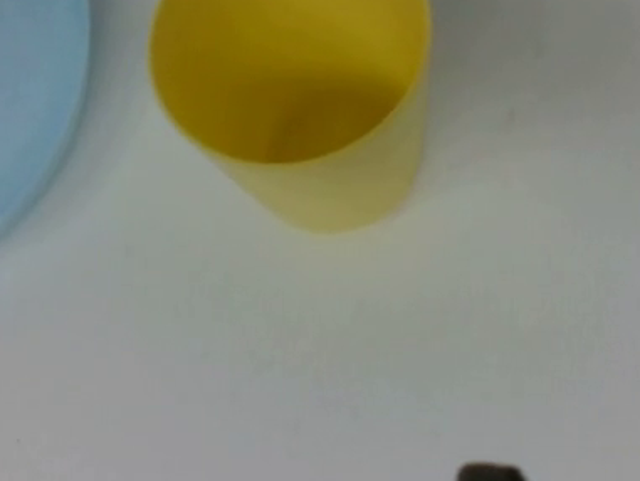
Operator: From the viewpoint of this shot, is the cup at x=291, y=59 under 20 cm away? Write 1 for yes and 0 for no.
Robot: 0
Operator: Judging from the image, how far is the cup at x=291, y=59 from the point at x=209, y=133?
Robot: 5.0 cm
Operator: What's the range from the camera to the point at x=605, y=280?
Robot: 32.7 cm
